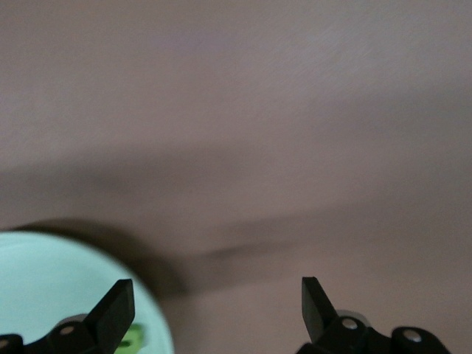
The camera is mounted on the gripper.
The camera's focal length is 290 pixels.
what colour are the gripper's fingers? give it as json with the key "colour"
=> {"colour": "black"}
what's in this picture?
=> two black gripper fingers are over a plain greyish-brown surface, with part of a round, pale turquoise plate-like object and a bit of something green at the lower left.
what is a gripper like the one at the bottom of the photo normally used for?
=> it's used for grabbing and holding objects so they can be moved.
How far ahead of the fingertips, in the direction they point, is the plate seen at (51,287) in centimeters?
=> 4.8 cm
